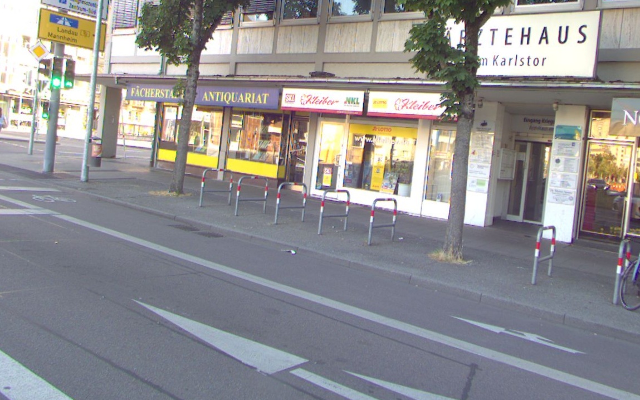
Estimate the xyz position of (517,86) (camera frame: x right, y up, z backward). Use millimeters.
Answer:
(3917, 2169, -10811)

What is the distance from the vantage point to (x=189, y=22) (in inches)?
612

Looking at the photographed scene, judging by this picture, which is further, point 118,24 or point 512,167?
point 118,24

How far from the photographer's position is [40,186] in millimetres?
13149

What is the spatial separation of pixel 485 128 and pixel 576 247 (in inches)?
128

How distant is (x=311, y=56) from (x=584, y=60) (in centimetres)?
807

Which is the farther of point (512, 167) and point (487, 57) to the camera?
point (512, 167)

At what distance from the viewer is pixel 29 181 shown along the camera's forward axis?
13.8m

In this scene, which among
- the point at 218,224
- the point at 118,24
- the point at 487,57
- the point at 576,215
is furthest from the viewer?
the point at 118,24

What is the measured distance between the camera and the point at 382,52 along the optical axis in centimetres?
1475

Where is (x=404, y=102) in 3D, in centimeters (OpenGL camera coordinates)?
(197, 218, -1263)

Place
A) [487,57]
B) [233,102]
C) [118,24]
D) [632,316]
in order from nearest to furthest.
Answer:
[632,316] < [487,57] < [233,102] < [118,24]

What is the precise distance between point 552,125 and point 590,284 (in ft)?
22.9

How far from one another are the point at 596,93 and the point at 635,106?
671 mm

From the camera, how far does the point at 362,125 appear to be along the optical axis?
15.2 metres

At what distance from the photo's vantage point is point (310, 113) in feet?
53.0

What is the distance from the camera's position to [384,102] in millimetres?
12950

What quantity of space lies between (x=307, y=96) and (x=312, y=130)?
1958mm

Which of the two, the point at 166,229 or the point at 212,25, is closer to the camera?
the point at 166,229

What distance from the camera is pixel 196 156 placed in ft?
62.6

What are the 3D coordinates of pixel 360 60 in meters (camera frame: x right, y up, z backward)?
(1.14, 3.76, -15.18)

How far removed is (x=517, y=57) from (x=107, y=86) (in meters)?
16.6

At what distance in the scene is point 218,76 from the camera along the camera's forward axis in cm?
1592
